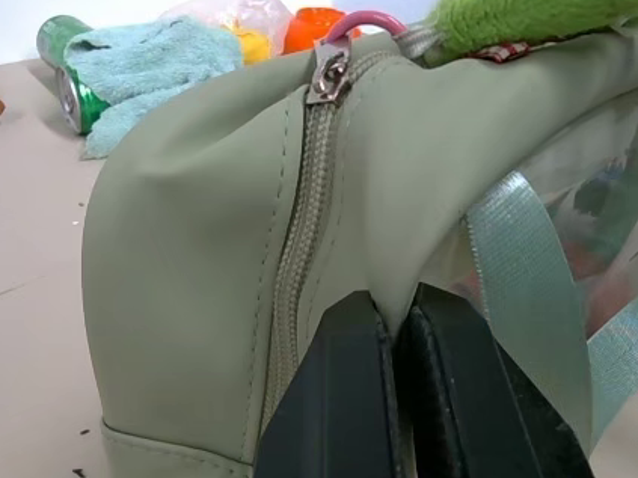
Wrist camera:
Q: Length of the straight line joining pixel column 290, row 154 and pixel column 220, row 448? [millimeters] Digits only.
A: 69
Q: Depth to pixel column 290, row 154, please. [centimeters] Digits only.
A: 11.5
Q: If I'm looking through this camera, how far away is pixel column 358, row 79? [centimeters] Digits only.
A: 12.0
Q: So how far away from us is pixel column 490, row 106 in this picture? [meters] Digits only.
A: 0.111
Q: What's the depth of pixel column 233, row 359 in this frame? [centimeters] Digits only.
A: 12.7
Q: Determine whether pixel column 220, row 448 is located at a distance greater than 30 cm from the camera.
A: no
